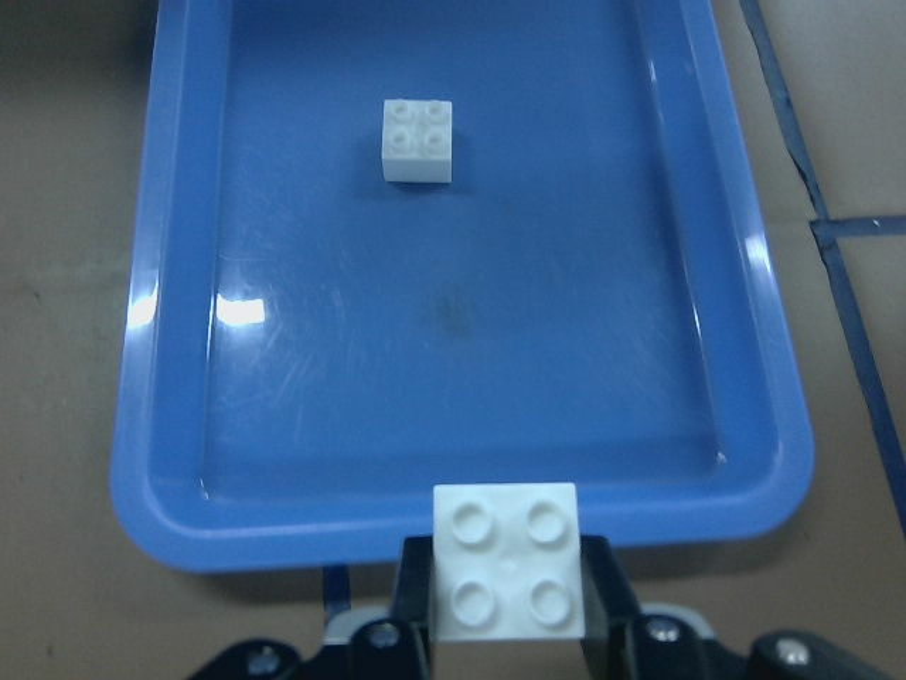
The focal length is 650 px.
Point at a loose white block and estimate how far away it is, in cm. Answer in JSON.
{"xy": [418, 140], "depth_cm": 30.1}
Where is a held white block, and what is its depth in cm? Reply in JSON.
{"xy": [508, 560], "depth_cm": 14.0}
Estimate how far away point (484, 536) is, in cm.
14.0
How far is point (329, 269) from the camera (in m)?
0.30
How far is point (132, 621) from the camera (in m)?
0.25
